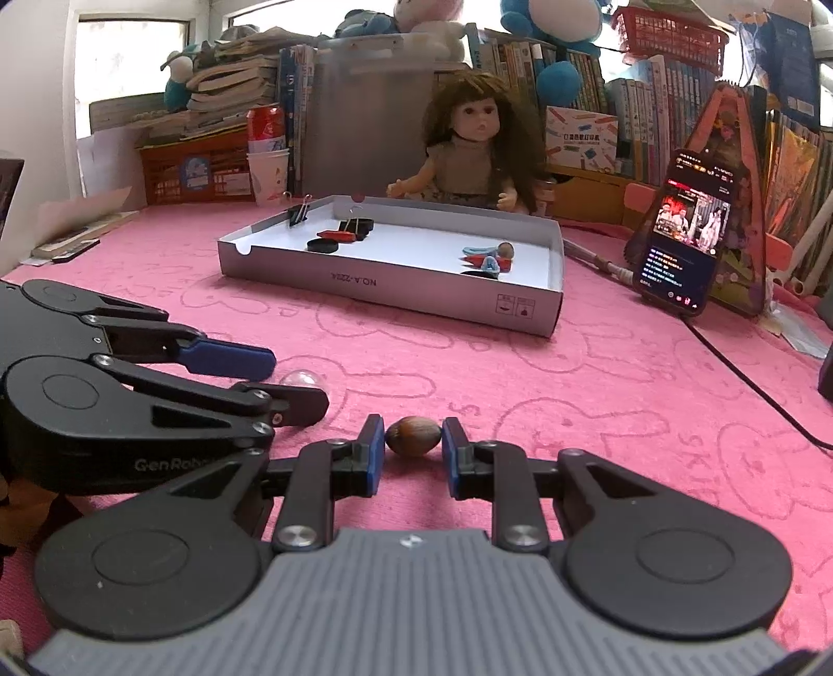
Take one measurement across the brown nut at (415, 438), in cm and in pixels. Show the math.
Physical size ≈ 1.8 cm
Edges: (403, 417), (425, 455)
Size in pixels = sqrt((425 - 403)^2 + (455 - 417)^2) = 44 px
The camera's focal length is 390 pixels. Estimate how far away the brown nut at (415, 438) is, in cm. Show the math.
Depth = focal length * physical size / size in pixels = 390 * 1.8 / 44 = 16.0 cm
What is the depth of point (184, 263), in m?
0.38
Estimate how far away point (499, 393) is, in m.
0.21
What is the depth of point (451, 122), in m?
0.49
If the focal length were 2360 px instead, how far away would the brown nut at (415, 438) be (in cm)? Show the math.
Depth = focal length * physical size / size in pixels = 2360 * 1.8 / 44 = 96.5 cm
